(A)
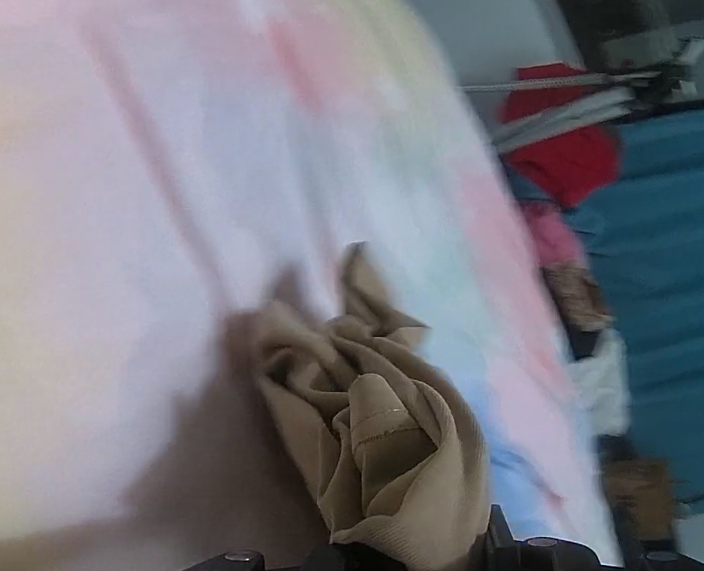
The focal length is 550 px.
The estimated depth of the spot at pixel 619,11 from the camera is 166 centimeters.
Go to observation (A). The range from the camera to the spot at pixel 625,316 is 186 centimeters.
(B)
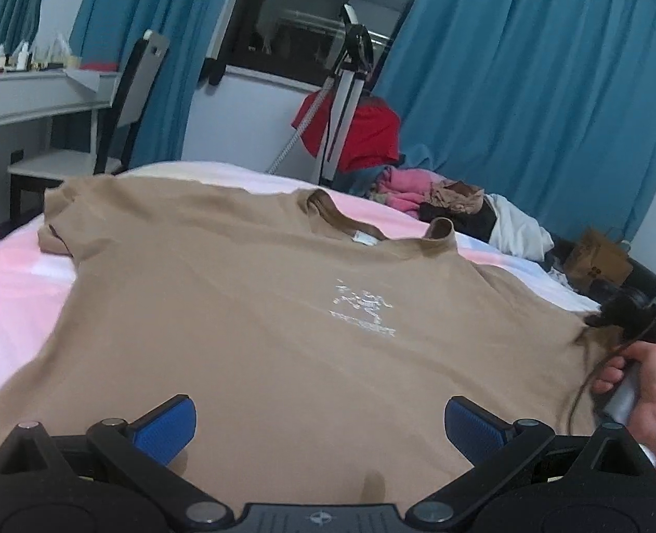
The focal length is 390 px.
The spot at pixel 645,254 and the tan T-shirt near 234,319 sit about 234 centimeters from each other.
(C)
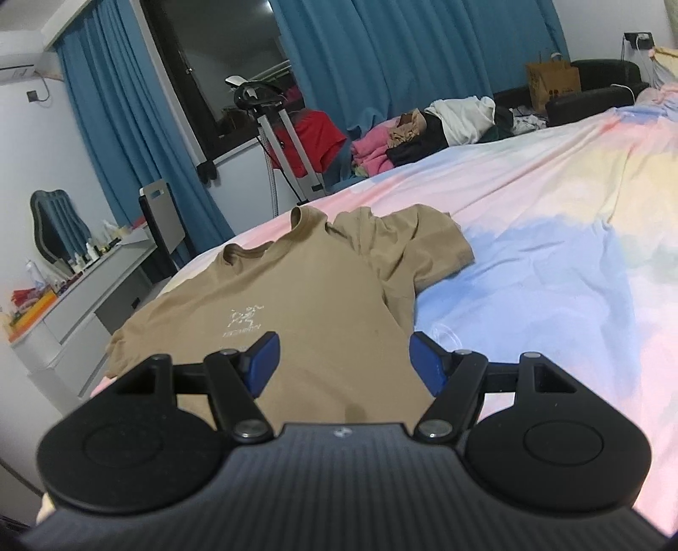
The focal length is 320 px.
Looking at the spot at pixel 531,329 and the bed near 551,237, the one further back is the bed near 551,237.
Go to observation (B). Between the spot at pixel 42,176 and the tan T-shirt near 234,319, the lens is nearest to the tan T-shirt near 234,319.
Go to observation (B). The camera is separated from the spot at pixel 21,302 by 24 centimeters.
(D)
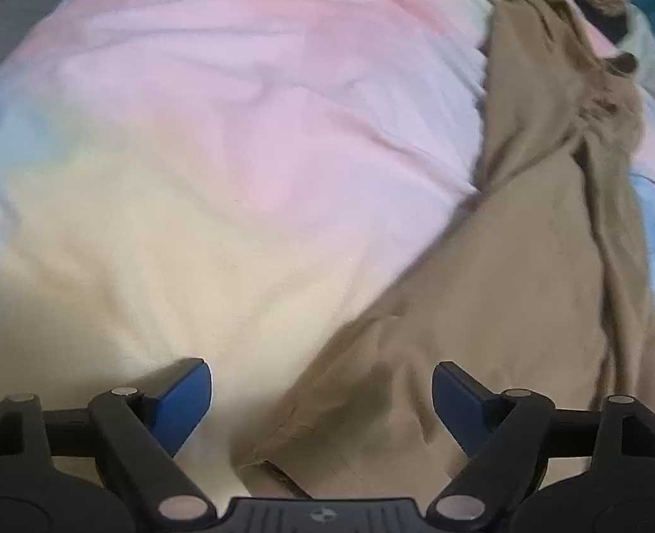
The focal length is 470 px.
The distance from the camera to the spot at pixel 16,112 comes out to 16 centimeters.
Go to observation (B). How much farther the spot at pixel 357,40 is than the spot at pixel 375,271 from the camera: 59 centimeters.
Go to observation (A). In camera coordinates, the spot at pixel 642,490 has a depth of 176 centimeters.
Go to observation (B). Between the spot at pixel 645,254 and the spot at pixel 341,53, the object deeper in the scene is the spot at pixel 645,254.
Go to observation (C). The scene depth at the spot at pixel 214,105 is 174 centimeters.
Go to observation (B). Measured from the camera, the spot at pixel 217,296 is 31 centimeters away.
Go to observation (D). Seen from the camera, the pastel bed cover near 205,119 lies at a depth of 21 centimeters.
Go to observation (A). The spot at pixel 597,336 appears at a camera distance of 151 centimeters.
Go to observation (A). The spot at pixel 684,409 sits 188 centimeters from the camera.
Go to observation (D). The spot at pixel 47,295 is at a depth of 15 centimeters.
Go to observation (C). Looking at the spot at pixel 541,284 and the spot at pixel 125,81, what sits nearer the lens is the spot at pixel 541,284.
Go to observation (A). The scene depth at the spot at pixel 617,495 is 179 centimeters.
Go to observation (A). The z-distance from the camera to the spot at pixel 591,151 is 141 centimeters.
